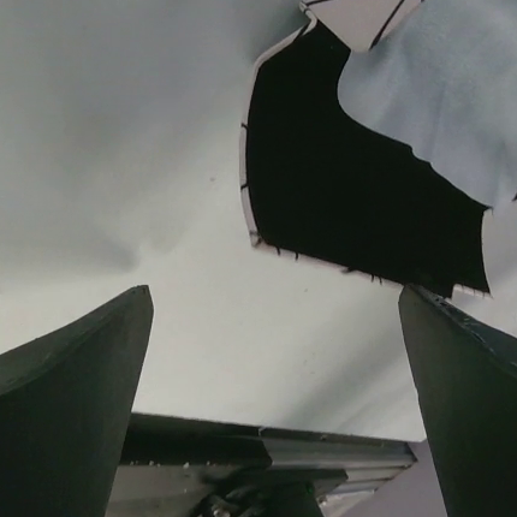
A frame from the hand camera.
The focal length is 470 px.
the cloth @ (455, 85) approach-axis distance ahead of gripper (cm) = 7
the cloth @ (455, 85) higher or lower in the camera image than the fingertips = higher
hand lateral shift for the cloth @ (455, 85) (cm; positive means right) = 7
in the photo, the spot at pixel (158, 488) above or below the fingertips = below
